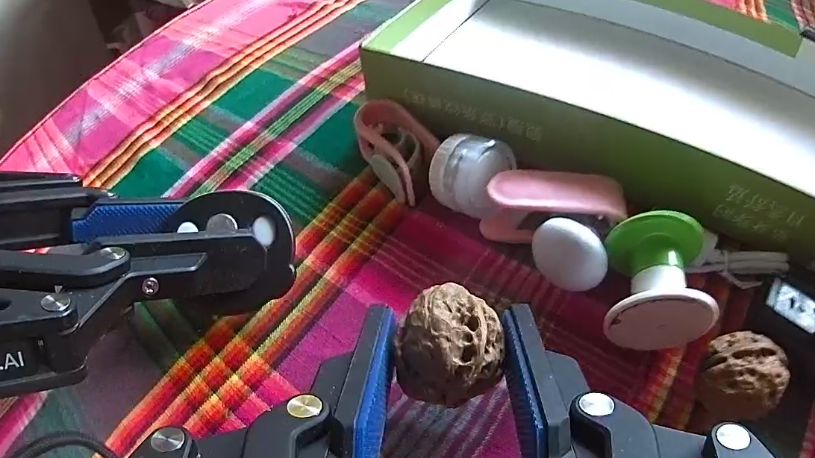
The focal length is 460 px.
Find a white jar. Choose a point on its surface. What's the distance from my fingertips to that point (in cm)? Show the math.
Where the fingertips would meet: pixel (447, 329), depth ≈ 12.9 cm
White jar: pixel (474, 173), depth ≈ 15.0 cm
Forward = object depth − fingertip depth = 15.0 − 12.9 = 2.1 cm
Right of the fingertips ≈ 0.9 cm
Down from the fingertips ≈ -4.6 cm
Straight-line distance = √(forward² + right² + down²) = √(2.1² + 0.9² + (-4.6)²) = 5.1 cm
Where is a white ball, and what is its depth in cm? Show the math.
Position in the image: (571, 255)
Edge pixels: (540, 225), (599, 284)
Apparent size = √((599 − 540)² + (284 − 225)²) = 83 px
Physical size ≈ 2.6 cm
Depth = focal length × physical size / apparent size = 460 × 2.6 / 83 = 14.4 cm
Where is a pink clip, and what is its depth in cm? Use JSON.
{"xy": [388, 151], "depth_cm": 16.8}
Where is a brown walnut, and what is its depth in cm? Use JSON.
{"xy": [449, 344], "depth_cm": 9.9}
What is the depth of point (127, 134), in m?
0.216
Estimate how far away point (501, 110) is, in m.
0.166
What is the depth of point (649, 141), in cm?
14.4
